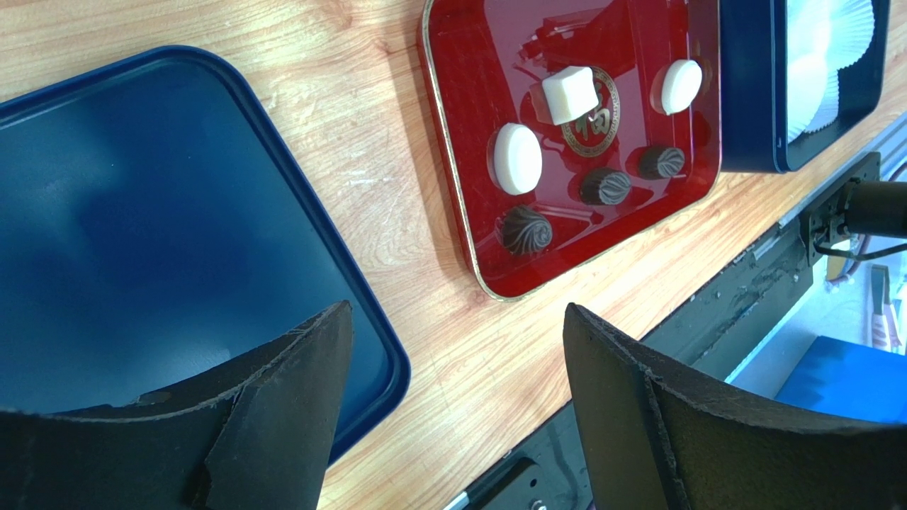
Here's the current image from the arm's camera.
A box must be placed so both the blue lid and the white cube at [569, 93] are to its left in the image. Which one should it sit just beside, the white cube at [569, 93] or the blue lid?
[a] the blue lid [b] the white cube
[b]
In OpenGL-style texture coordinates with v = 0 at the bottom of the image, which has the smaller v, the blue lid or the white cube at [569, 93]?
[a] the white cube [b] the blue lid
[b]
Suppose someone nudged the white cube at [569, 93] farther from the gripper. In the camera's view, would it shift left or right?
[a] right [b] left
[a]
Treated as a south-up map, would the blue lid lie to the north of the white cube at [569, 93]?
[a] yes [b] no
[a]
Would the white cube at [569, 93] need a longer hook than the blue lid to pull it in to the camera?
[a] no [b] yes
[b]
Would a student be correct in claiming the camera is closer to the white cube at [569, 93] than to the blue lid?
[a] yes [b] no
[b]
